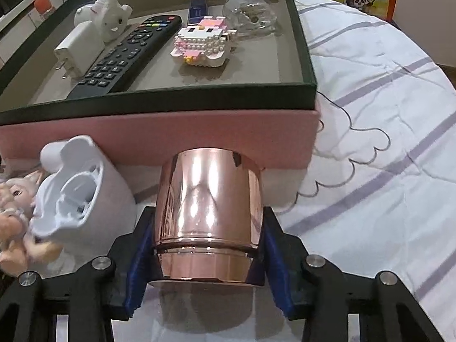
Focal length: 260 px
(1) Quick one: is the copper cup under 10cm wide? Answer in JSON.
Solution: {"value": true}
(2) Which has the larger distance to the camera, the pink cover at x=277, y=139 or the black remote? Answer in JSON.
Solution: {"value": "black remote"}
